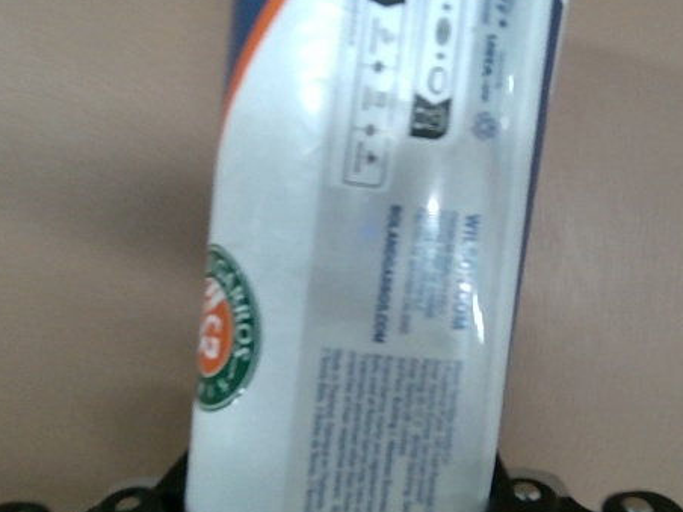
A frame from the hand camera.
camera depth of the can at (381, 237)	9.5cm
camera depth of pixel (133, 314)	20.1cm
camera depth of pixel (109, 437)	20.4cm
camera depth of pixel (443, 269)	9.5cm
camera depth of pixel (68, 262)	20.3cm
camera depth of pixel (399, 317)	9.6cm
